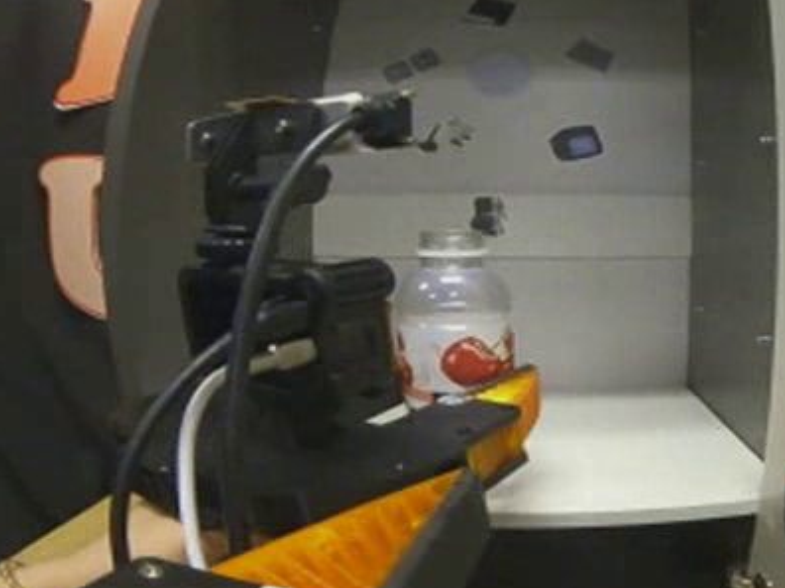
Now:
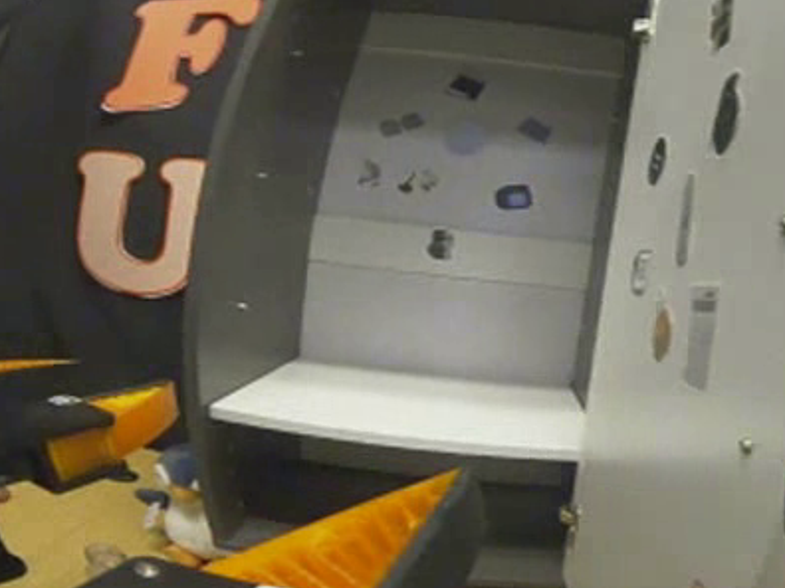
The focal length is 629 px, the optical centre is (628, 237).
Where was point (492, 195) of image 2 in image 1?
[547, 143]
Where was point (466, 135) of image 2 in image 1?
[501, 70]
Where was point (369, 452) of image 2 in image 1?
hidden
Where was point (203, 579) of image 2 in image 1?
on the gripper
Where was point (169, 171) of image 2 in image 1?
hidden
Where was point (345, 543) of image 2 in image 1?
on the gripper
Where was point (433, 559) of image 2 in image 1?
on the gripper
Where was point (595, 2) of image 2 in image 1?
out of view
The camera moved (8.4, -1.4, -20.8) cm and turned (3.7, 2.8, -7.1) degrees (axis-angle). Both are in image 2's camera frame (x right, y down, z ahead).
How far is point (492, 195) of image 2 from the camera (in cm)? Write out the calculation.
Same point in image 1: (547, 143)
Lens distortion: too large to triangulate
Depth ~ 85.4 cm
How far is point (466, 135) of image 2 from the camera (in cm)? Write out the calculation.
Same point in image 1: (501, 70)
Lens distortion: too large to triangulate
Depth ~ 84.6 cm
